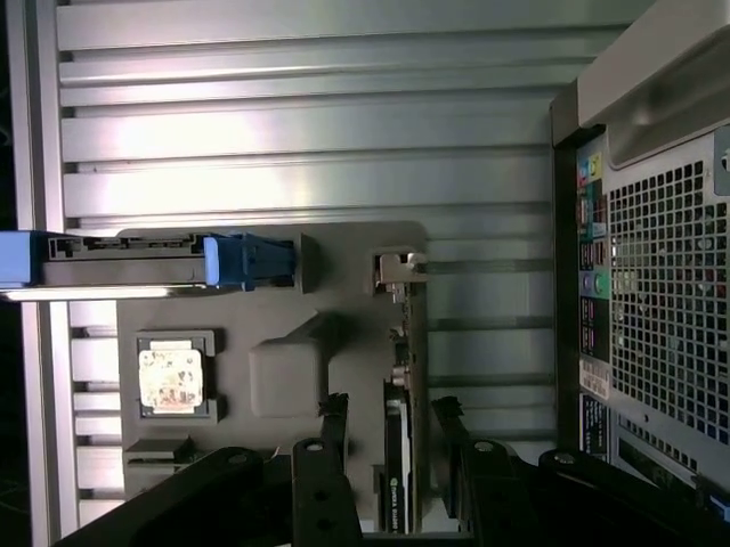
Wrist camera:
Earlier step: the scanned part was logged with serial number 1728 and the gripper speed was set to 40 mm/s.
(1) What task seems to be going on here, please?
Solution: Handling computer parts
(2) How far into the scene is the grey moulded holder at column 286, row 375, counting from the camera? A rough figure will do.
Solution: 17 centimetres
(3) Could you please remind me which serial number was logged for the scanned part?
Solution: The logged serial number was 1728.
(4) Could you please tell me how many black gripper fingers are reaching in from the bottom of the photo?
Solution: There are two black gripper fingers.
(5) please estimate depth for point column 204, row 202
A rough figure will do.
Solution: 32 centimetres
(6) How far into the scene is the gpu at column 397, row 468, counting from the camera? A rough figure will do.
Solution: 24 centimetres
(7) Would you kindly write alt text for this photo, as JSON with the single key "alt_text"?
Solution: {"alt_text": "Overhead view of a black gripper above a grey holder of electronic parts on a ribbed metal surface, with a perforated metal case at the right."}
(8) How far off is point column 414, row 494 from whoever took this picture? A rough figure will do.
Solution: 23 centimetres
